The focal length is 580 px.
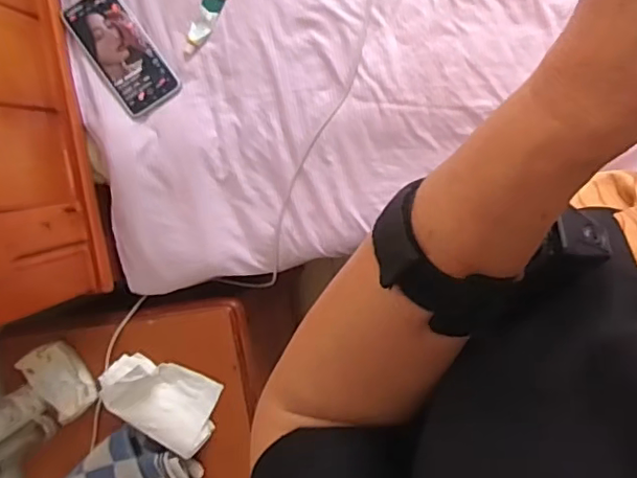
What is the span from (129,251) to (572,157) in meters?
0.722

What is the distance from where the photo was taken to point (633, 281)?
0.888 ft

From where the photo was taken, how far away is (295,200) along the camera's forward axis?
0.785m

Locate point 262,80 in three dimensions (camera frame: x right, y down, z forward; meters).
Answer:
(-0.071, -0.208, 0.759)

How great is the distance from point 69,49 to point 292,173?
0.330 meters

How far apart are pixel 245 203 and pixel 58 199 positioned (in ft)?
0.765

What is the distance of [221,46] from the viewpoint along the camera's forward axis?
0.770 metres

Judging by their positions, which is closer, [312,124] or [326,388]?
[326,388]

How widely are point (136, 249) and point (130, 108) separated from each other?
0.613 feet

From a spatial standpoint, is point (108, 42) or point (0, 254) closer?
point (0, 254)

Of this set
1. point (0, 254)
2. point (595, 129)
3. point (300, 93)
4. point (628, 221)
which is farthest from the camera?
point (300, 93)

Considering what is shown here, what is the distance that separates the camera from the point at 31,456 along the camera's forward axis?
89.4cm

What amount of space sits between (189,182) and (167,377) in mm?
275

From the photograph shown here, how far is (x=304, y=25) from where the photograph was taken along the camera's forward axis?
73.7cm

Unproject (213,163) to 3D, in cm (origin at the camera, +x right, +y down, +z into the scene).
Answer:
(-13.7, -10.3, 79.1)

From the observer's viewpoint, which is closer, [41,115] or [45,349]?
[41,115]

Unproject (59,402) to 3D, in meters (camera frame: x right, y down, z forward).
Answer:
(-0.357, 0.224, 0.855)

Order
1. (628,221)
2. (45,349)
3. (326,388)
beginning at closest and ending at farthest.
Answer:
(326,388)
(628,221)
(45,349)

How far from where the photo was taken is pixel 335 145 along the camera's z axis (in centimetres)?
75.8

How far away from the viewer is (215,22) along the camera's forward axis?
76.8cm

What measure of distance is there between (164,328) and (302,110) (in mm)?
367

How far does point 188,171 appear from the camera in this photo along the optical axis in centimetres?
79.0

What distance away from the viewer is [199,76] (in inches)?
30.70
